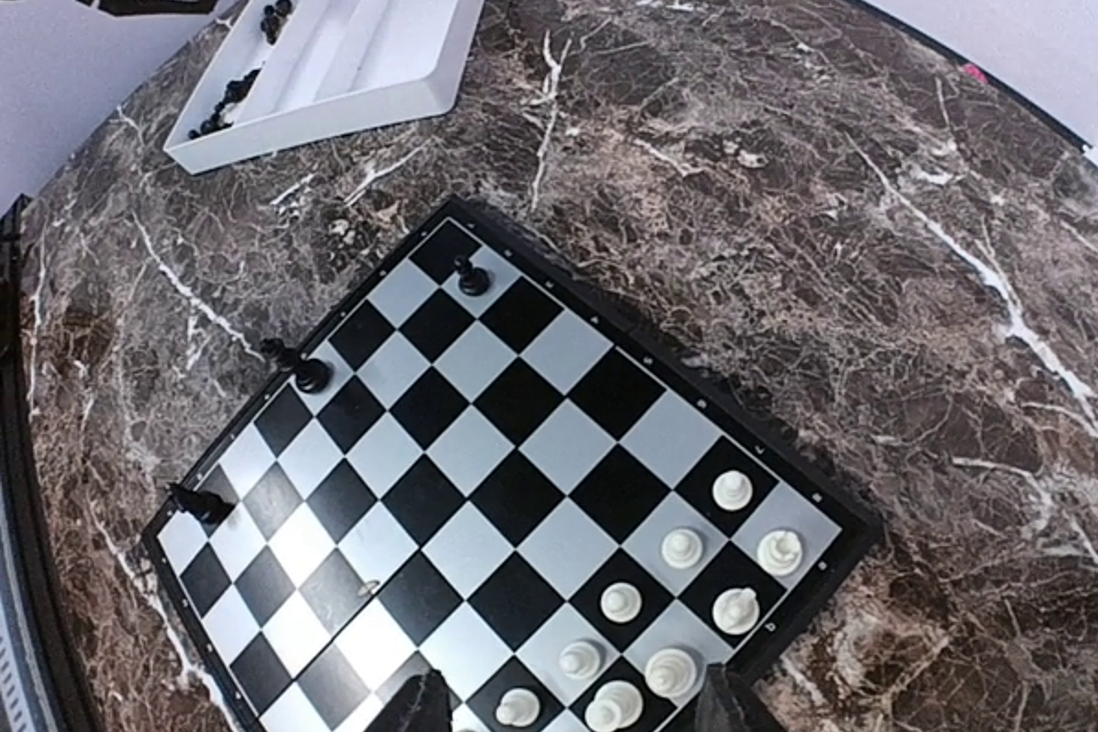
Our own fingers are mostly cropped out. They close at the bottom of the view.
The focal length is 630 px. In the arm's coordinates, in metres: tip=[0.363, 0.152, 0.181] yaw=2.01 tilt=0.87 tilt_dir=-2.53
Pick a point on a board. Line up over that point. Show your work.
Board: at (501, 453)
Going straight down, the gripper lands at: (650, 668)
Error right in the picture ≈ -0.063 m
Error up in the picture ≈ 0.094 m
Picture right, in the arm's axes = (cos(yaw), sin(yaw)) = (cos(2.01), sin(2.01)) = (-0.425, 0.905)
Picture up, in the arm's axes = (-sin(yaw), cos(yaw)) = (-0.905, -0.425)
Move = error right × picture right + error up × picture up = -0.063 × (-0.425, 0.905) + 0.094 × (-0.905, -0.425) = (-0.058, -0.097) m
New position = tip + move = (0.363, 0.152) + (-0.058, -0.097) = (0.305, 0.055) m
Distance to move = √((-0.058)² + (-0.097)²) = 0.113 m
Lined up to begin with (within 0.02 m)? 0.113 ≥ 0.02, so no
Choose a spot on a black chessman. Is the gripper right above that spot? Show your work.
Black chessman: at (313, 374)
Going straight down, the gripper lands at: (650, 668)
Error right in the picture ≈ -0.167 m
Error up in the picture ≈ 0.140 m
Picture right, in the arm's axes = (cos(yaw), sin(yaw)) = (cos(2.01), sin(2.01)) = (-0.425, 0.905)
Picture up, in the arm's axes = (-sin(yaw), cos(yaw)) = (-0.905, -0.425)
Move = error right × picture right + error up × picture up = -0.167 × (-0.425, 0.905) + 0.140 × (-0.905, -0.425) = (-0.056, -0.211) m
New position = tip + move = (0.363, 0.152) + (-0.056, -0.211) = (0.307, -0.059) m
Distance to move = √((-0.056)² + (-0.211)²) = 0.218 m
Lined up (within 0.02 m)? 0.218 ≥ 0.02, so no
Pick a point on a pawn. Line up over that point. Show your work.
Pawn: at (206, 508)
Going straight down, the gripper lands at: (650, 668)
Error right in the picture ≈ -0.233 m
Error up in the picture ≈ 0.069 m
Picture right, in the arm's axes = (cos(yaw), sin(yaw)) = (cos(2.01), sin(2.01)) = (-0.425, 0.905)
Picture up, in the arm's axes = (-sin(yaw), cos(yaw)) = (-0.905, -0.425)
Move = error right × picture right + error up × picture up = -0.233 × (-0.425, 0.905) + 0.069 × (-0.905, -0.425) = (0.037, -0.240) m
New position = tip + move = (0.363, 0.152) + (0.037, -0.240) = (0.400, -0.088) m
Distance to move = √(0.037² + (-0.240)²) = 0.243 m
Lined up to begin with (within 0.02 m)? 0.243 ≥ 0.02, so no
